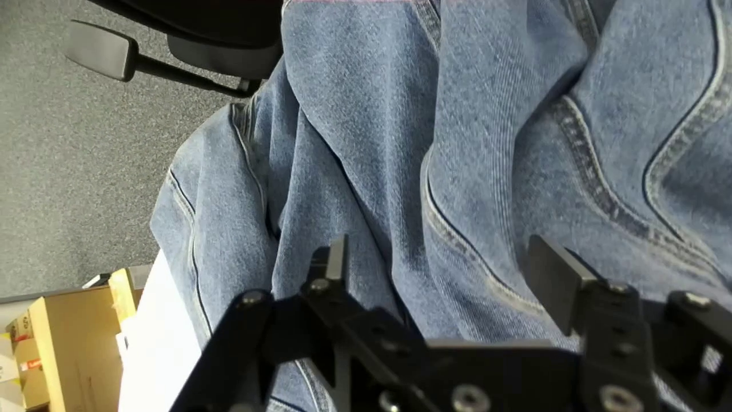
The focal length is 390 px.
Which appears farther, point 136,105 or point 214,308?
point 136,105

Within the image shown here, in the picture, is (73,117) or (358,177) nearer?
(358,177)

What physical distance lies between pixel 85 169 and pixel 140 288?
934 millimetres

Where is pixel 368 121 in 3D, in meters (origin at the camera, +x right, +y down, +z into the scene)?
(0.006, -0.064, 0.296)

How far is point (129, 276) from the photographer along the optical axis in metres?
1.713

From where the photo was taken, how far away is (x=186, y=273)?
1.306 feet

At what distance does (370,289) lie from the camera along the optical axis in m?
0.300

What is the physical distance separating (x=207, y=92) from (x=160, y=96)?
13.37 inches

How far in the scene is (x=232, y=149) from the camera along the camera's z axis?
1.299ft

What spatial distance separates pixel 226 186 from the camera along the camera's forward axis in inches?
14.67

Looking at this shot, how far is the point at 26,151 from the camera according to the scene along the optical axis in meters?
2.613

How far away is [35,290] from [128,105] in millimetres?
1517

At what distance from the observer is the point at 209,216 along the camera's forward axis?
36.8 centimetres

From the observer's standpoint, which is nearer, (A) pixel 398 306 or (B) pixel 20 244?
(A) pixel 398 306

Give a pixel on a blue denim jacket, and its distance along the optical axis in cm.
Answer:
[366, 149], 29.7 cm

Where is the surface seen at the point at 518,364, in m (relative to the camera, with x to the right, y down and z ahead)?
(0.034, 0.034, 0.084)

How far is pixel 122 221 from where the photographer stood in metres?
1.998

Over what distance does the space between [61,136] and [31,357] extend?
4.601ft

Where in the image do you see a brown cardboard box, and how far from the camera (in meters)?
(86, 343), 1.594 meters
